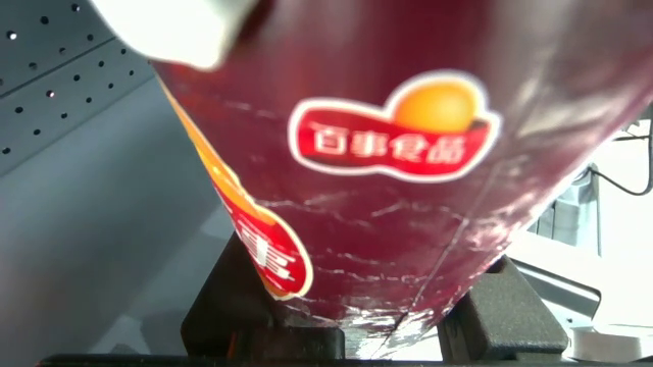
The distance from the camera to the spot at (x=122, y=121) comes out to 0.299 meters.
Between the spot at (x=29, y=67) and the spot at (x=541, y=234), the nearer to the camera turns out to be the spot at (x=29, y=67).
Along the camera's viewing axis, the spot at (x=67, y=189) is 0.247 meters out.
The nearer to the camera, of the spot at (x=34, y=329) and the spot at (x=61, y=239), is the spot at (x=34, y=329).
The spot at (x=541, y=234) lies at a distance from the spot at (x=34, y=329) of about 0.548 meters.
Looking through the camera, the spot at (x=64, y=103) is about 0.273 meters away.
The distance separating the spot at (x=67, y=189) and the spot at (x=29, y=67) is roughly 0.093 meters.
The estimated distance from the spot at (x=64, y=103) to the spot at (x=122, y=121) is 0.043 meters.
